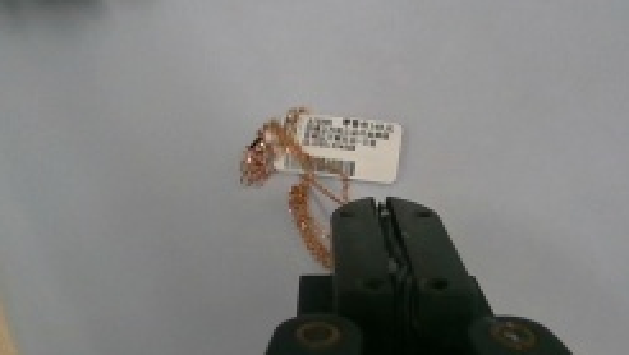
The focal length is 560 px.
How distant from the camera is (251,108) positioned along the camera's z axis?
143mm

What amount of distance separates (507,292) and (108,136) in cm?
10.7

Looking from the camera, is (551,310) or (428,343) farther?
(551,310)

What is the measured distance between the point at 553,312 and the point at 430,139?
2.00 inches

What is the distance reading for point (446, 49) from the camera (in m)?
0.14

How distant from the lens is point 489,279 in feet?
0.43

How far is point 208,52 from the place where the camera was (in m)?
0.15

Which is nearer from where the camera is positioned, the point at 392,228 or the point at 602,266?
the point at 392,228

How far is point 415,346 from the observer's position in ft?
0.26

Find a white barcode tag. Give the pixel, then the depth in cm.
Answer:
[349, 149], 13.9 cm

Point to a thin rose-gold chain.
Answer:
(295, 182)

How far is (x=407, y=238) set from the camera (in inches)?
3.69

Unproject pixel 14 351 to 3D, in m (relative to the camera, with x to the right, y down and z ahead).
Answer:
(-0.086, 0.050, 0.158)

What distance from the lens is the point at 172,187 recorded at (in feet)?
0.47

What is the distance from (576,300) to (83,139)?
129 mm

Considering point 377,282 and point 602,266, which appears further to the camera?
point 602,266

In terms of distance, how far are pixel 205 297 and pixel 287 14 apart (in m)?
0.07

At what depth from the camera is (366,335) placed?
79mm

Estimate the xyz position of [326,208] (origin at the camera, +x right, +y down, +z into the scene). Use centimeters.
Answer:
(0.3, 0.8, 13.7)
